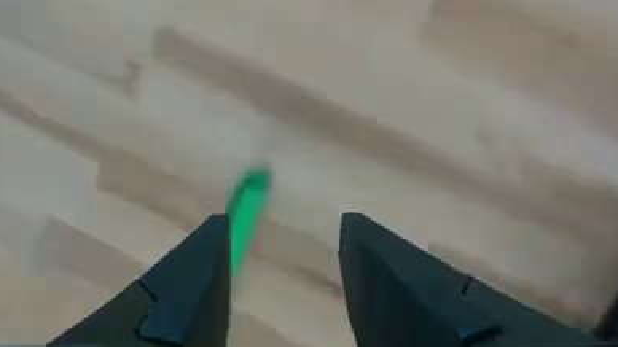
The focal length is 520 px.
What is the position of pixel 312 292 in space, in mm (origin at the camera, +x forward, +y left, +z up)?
(294, -1, -66)

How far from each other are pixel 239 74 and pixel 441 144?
0.112 m

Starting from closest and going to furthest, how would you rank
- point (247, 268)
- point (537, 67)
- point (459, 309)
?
point (459, 309), point (537, 67), point (247, 268)

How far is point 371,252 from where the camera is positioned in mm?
90

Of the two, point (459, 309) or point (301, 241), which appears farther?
point (301, 241)

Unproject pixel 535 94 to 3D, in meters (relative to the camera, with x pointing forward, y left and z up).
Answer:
(0.272, -0.112, 0.040)

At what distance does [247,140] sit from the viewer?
0.929 ft

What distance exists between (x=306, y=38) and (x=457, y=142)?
0.311 feet

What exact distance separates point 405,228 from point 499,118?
7.4 cm

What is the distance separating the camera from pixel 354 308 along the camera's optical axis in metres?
0.099

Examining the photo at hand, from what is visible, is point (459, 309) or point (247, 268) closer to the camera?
point (459, 309)

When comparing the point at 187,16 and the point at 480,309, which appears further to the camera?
the point at 187,16

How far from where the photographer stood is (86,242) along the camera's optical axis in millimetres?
297

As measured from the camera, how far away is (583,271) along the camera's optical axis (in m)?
0.284

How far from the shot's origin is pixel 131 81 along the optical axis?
11.08 inches

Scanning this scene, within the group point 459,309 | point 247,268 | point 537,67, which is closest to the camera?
point 459,309

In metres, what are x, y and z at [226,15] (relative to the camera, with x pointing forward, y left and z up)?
(0.273, 0.044, 0.085)

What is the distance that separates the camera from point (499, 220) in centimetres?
28.2

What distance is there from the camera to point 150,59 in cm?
27.9

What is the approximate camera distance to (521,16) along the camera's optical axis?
266 mm

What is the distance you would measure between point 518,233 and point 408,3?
0.131 meters

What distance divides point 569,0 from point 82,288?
307 mm

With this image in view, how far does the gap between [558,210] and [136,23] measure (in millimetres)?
244
